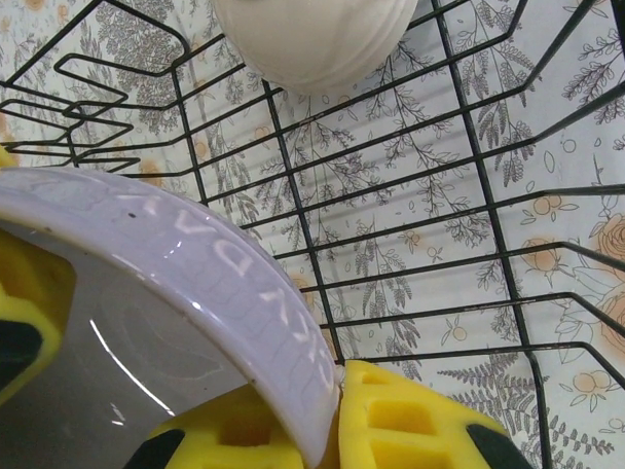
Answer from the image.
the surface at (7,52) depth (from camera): 44.2 cm.
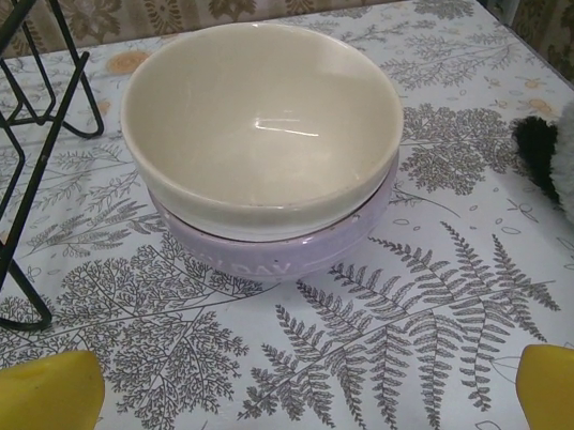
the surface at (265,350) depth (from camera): 19.7 cm.
